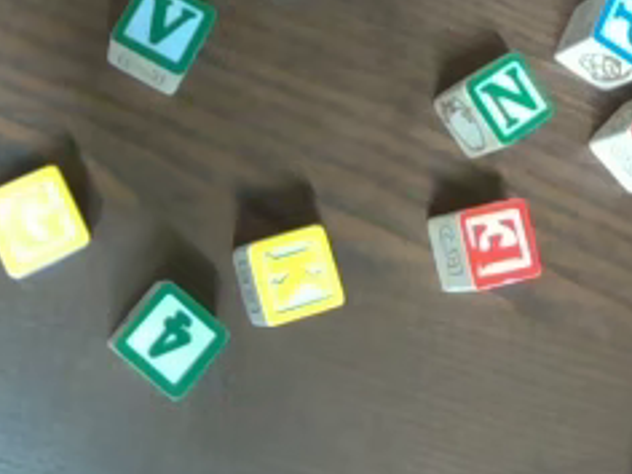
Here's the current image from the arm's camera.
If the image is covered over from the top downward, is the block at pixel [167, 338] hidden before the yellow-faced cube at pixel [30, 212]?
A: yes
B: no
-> B
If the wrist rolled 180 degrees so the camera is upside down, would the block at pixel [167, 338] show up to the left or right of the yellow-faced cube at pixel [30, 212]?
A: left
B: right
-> A
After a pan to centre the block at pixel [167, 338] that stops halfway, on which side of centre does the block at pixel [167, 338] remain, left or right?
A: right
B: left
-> B
